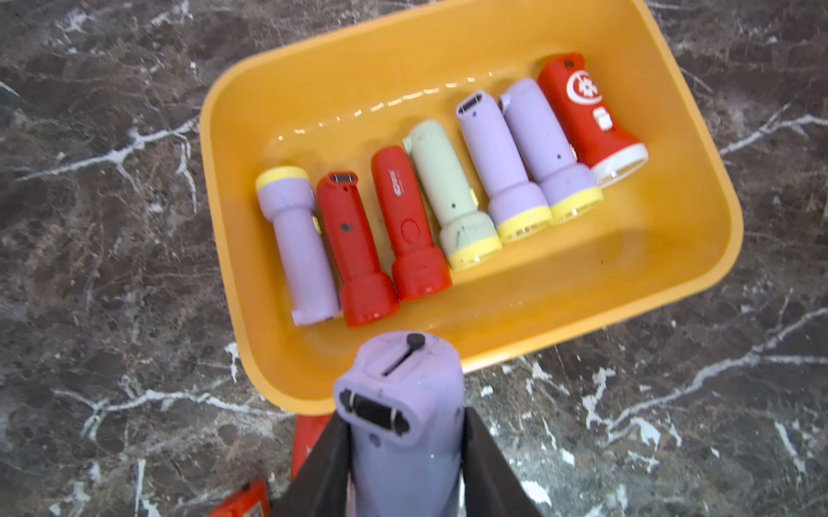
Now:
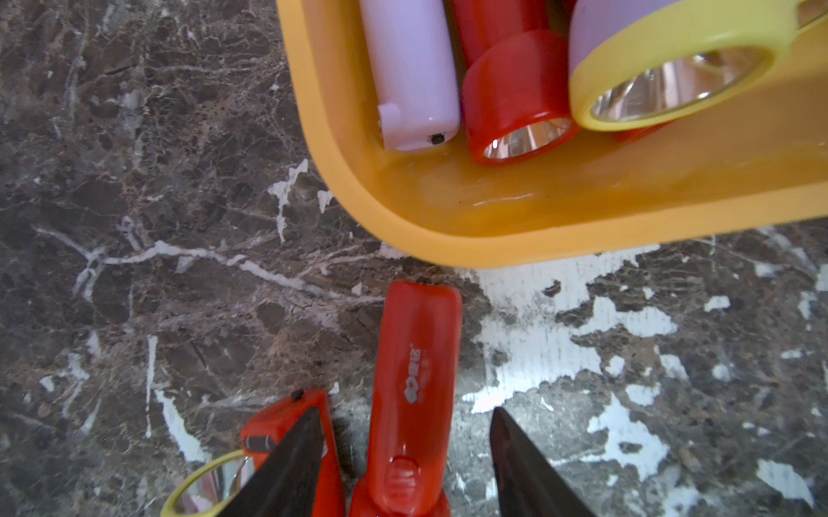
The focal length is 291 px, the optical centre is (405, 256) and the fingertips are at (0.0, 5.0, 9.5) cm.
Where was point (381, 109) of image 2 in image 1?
[292, 312]
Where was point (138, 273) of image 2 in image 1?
[132, 414]
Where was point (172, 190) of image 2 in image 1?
[159, 354]
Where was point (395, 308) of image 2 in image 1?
[300, 424]
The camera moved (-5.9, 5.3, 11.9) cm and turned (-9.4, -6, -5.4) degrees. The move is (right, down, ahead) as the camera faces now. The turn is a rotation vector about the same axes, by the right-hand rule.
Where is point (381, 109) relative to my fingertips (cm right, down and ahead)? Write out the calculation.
Same point in image 1: (292, 312)
Lens distortion: small, but non-square pixels can throw off triangulation
Depth by eye ≈ 12.3 cm
Right of the camera ≈ -1.0 cm
Down from the camera ≈ -5.8 cm
Offset = (right, down, depth) - fingertips = (-1.0, -5.8, 12.3) - (0.0, 5.0, 9.5) = (-1.0, -10.8, 2.8) cm
Would the fingertips close on that exact spot? no
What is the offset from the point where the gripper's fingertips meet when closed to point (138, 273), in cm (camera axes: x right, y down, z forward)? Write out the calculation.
Same point in image 1: (132, 414)
Lens distortion: small, but non-square pixels can throw off triangulation
Depth by eye ≈ 16.9 cm
Right of the camera = (x - centre x) × depth / focal length = (138 - 405) × 16.9 / 291 = -15.5 cm
Down from the camera = (y - centre y) × depth / focal length = (273 - 256) × 16.9 / 291 = 1.0 cm
Offset = (right, down, depth) - fingertips = (-15.5, 1.0, 16.9) - (0.0, 5.0, 9.5) = (-15.5, -4.0, 7.4) cm
Would the fingertips close on that exact spot? no
